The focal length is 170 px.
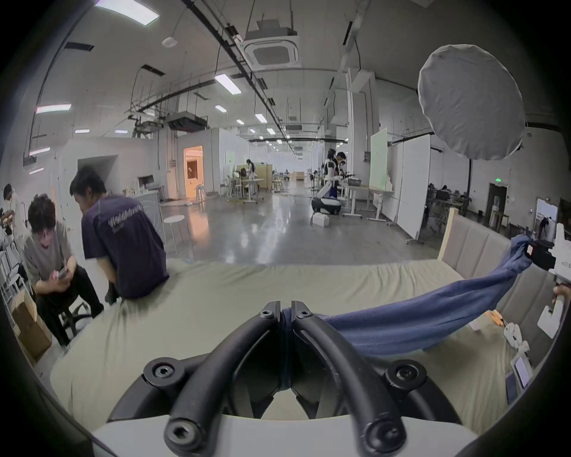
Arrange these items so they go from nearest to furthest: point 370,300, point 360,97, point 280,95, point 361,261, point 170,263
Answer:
point 370,300 → point 170,263 → point 361,261 → point 360,97 → point 280,95

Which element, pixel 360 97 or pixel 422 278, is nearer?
pixel 422 278

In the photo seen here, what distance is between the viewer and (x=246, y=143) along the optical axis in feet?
23.308

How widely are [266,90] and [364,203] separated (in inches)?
233.82

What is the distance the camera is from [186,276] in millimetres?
803

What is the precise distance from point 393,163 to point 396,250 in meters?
2.208

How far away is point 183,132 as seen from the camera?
587.4 cm

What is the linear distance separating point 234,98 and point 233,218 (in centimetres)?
553.1

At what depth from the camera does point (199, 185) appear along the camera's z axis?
575.2 cm

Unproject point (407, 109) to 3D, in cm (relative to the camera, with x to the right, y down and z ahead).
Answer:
(523.6, -516.2, 479.2)

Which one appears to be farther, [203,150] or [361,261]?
[203,150]

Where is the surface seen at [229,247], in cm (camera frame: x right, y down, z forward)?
(-80.6, 26.2, 231.7)

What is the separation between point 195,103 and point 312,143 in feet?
17.117

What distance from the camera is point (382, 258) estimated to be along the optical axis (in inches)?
74.77

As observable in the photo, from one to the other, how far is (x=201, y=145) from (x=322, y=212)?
18.667 ft

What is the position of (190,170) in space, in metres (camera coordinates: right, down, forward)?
(-4.160, -2.569, 6.344)

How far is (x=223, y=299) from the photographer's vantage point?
0.662m

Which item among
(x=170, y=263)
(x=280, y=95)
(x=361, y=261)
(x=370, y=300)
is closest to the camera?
(x=370, y=300)

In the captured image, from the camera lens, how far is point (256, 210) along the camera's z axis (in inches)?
173.30

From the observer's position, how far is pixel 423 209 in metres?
2.071

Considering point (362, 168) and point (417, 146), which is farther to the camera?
point (362, 168)

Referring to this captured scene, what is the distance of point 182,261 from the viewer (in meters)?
0.945

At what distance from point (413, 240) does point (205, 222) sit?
4.203m
